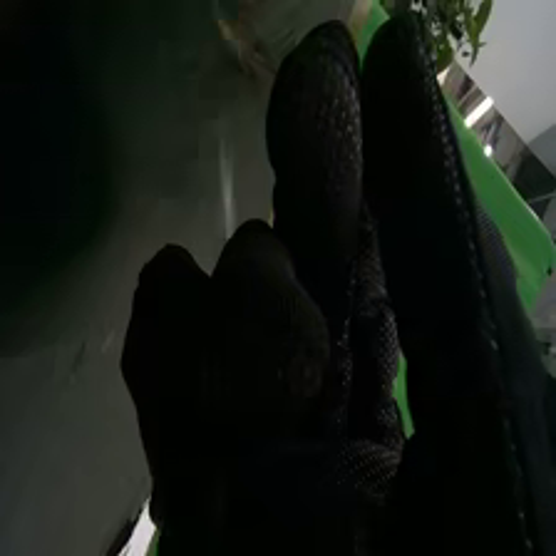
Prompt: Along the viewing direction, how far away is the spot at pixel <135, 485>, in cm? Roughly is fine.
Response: The spot at pixel <135, 485> sits about 24 cm away.

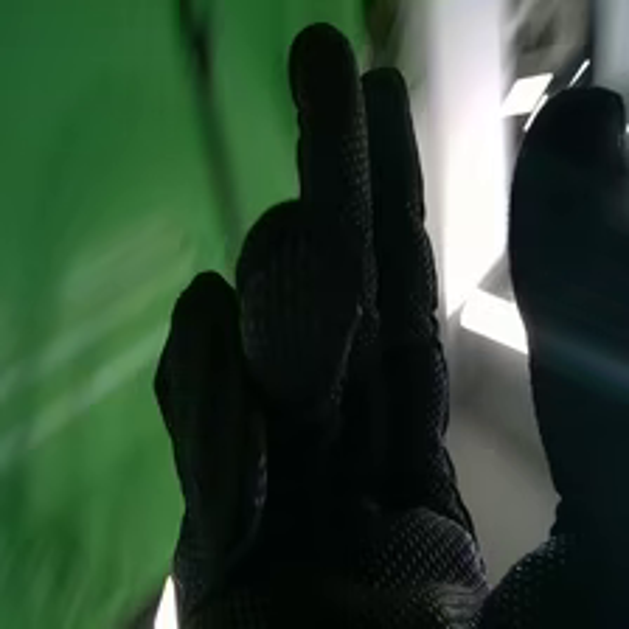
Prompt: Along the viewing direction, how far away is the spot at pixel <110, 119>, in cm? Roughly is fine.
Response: The spot at pixel <110, 119> sits about 100 cm away.

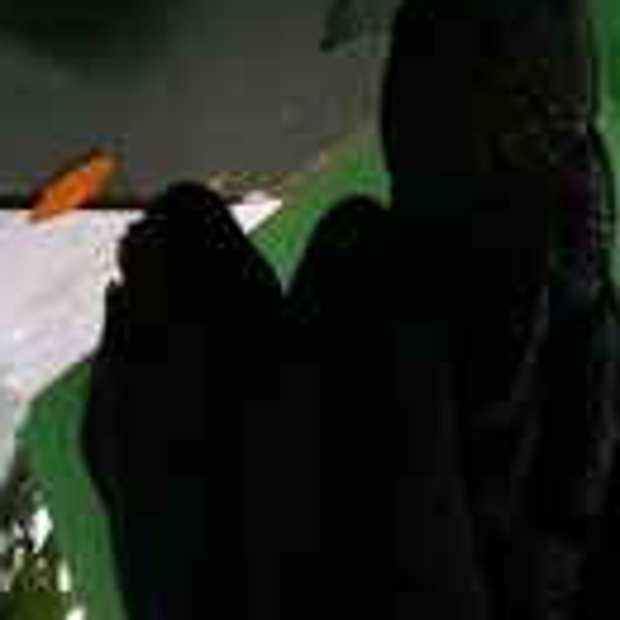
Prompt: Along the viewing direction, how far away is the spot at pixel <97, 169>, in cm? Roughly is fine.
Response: The spot at pixel <97, 169> sits about 13 cm away.

